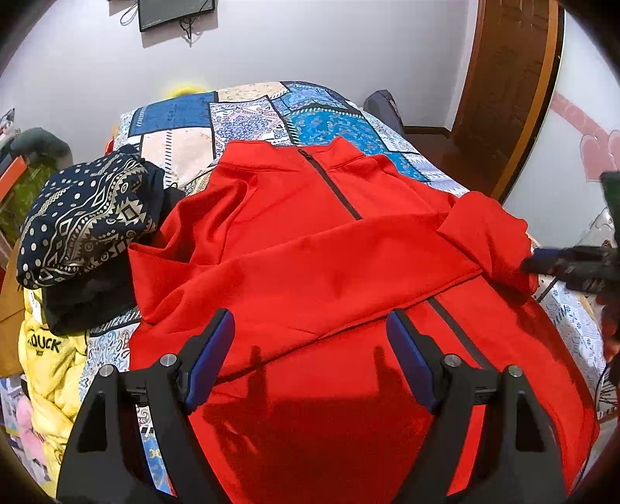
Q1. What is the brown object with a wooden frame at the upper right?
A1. It is a door.

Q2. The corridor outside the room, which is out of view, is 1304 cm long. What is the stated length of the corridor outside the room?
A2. The corridor is stated to be 1304 cm long.

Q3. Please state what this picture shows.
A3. The picture shows a red garment with a dark zip spread out on a patchwork-covered bed, with black gripper jaws in the foreground.

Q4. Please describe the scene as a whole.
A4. A red garment lies partly folded on a bed with a patchwork cover, and the black jaws of a gripper reach in from the bottom edge. A dark patterned fabric item and a yellow cloth are on the left, while another black device is partly visible on the right. Behind the bed are a pale wall and a brown door.

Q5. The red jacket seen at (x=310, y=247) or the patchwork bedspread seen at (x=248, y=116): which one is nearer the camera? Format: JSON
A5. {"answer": "red jacket"}

